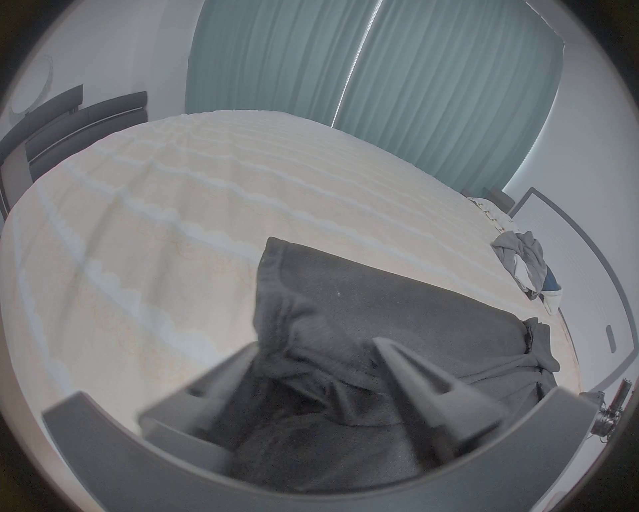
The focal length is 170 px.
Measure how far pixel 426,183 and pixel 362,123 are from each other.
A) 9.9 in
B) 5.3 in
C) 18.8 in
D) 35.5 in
D
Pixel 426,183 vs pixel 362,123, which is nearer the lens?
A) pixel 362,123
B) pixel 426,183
B
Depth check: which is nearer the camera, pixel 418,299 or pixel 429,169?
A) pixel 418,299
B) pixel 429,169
A
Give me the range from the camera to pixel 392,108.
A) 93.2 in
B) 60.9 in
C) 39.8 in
C
